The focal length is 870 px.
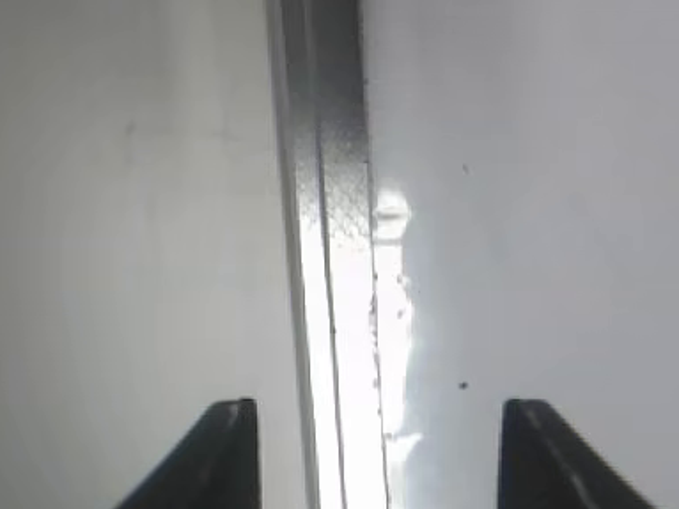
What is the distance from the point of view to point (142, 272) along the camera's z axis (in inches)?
7.49

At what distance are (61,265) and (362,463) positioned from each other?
8.5cm

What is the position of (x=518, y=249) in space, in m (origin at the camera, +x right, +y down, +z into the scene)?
(0.041, -0.001, 0.198)

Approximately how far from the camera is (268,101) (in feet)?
0.596

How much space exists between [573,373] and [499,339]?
21 millimetres

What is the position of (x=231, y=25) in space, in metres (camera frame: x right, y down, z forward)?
(-0.022, -0.046, 0.176)

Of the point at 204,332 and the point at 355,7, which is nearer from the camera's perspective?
the point at 355,7

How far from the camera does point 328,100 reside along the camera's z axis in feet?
0.596

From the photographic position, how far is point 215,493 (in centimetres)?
9.3

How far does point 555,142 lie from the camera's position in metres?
0.191

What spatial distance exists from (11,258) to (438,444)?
0.107m

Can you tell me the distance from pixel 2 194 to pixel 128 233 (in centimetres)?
2.6

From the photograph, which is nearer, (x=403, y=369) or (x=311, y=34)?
(x=311, y=34)

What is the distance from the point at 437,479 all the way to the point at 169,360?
0.236 feet

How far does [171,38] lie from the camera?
0.175 metres

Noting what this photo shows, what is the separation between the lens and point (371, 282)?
0.646ft

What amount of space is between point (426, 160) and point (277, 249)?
38 mm

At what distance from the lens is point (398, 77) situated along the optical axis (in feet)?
0.597

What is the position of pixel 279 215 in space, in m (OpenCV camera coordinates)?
(-0.013, -0.009, 0.190)

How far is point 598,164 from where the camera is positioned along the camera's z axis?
19.3 cm

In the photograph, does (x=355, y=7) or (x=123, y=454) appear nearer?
(x=355, y=7)
